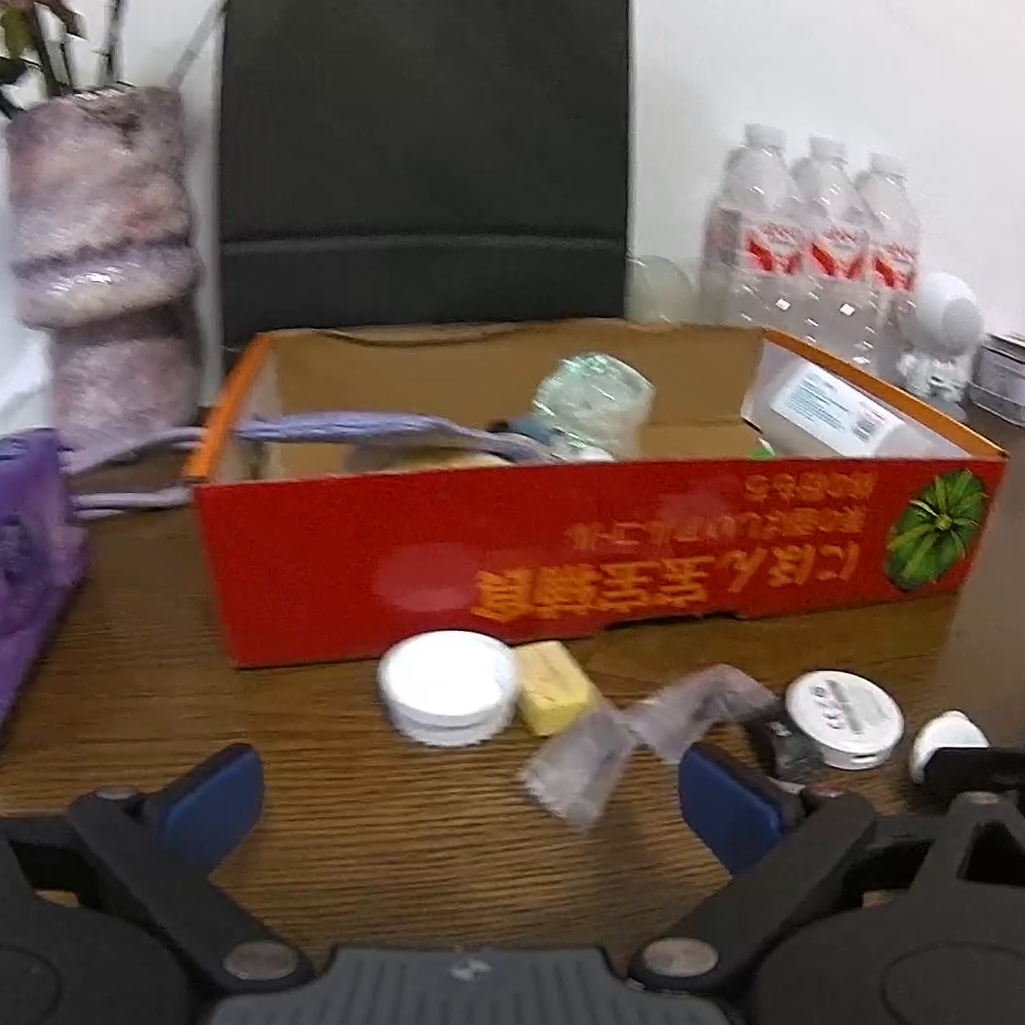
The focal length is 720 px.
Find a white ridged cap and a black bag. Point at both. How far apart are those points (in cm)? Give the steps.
White ridged cap: pixel (448, 686), depth ≈ 21.2 cm
Black bag: pixel (422, 133), depth ≈ 36.6 cm
Gap in the image plane ≈ 29.5 cm
Depth gap = 36.6 − 21.2 = 15.4 cm
Straight-line distance = √(gap in the image plane² + depth gap²) = √(29.5² + 15.4²) = 33.3 cm
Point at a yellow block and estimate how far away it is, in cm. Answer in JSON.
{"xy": [556, 687], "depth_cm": 21.7}
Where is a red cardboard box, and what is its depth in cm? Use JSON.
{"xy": [575, 565], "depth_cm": 23.7}
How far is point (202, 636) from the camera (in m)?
0.260
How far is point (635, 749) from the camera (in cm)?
20.7
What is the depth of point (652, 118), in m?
0.464
